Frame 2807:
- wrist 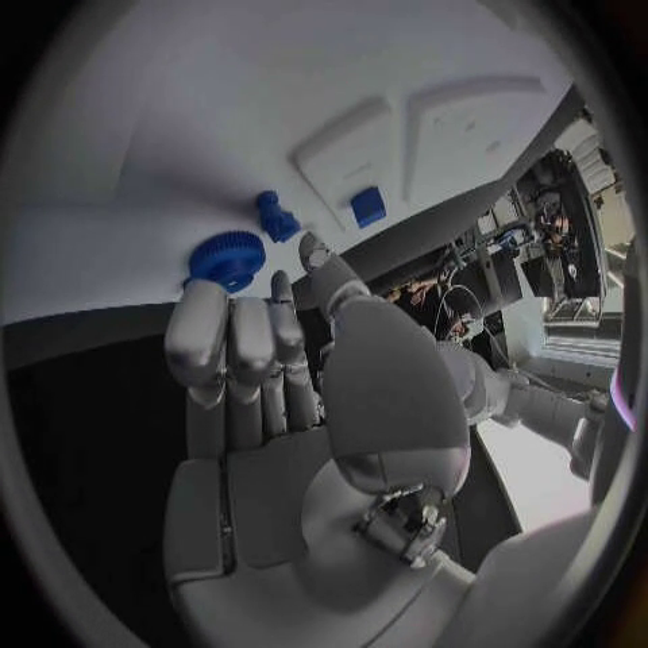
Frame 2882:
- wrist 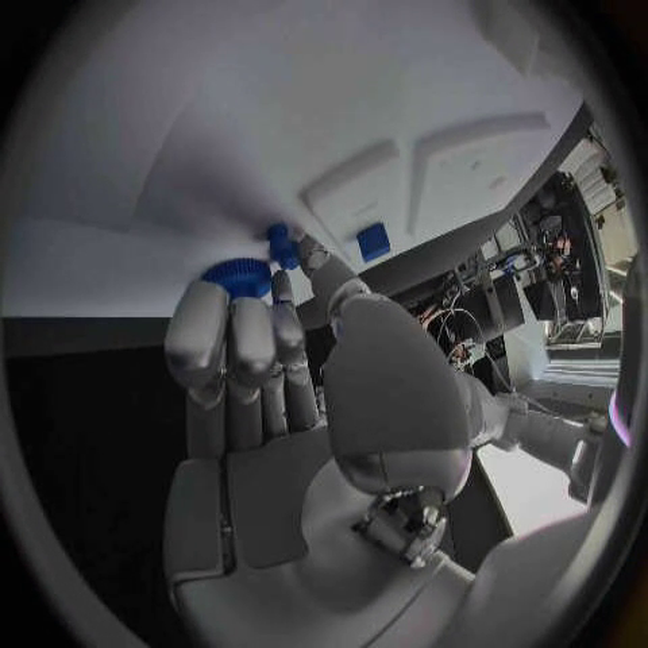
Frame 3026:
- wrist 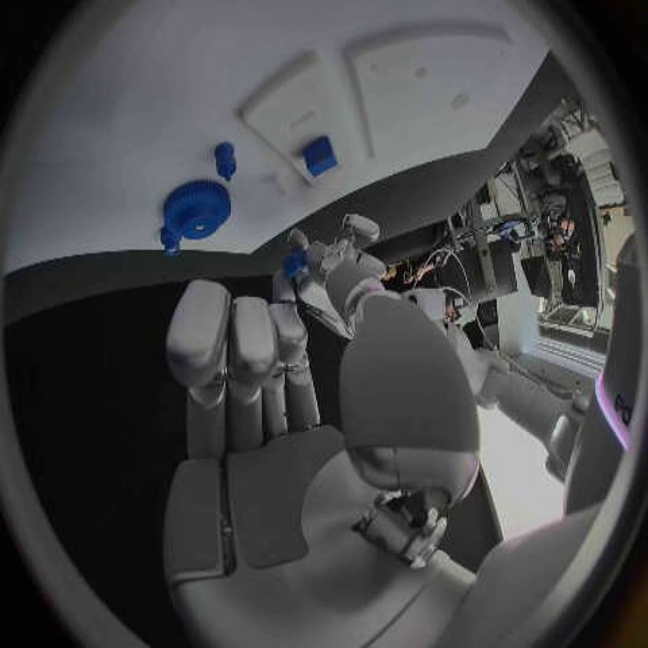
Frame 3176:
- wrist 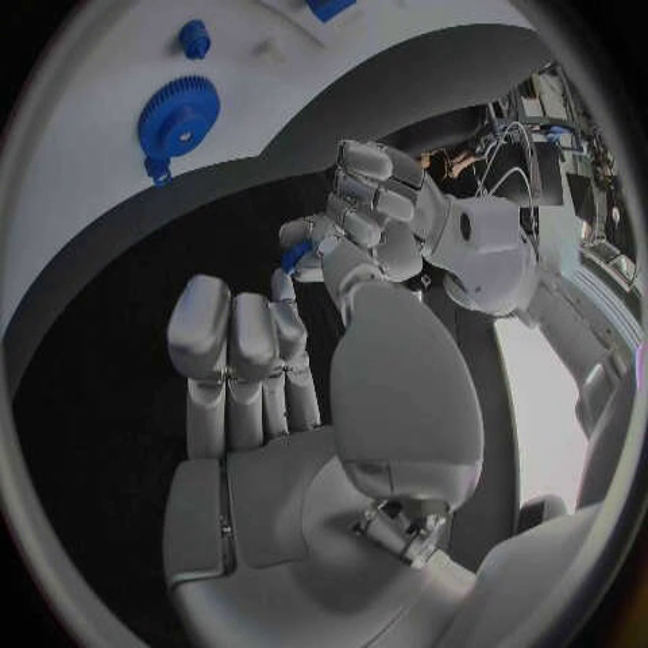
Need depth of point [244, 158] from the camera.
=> 204 millimeters
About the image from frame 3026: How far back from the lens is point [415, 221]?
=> 423 millimeters
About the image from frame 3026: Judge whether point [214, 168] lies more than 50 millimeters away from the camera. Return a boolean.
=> True
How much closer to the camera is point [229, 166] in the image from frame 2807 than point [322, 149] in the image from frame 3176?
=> 266 millimeters
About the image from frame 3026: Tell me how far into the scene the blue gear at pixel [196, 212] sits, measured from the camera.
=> 115 millimeters
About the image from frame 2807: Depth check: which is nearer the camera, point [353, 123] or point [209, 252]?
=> Point [353, 123]
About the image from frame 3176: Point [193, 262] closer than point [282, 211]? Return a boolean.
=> True
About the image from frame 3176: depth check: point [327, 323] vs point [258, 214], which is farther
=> Point [327, 323]
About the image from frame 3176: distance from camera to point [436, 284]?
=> 2403 millimeters
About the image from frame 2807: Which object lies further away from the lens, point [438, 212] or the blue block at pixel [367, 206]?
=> Point [438, 212]
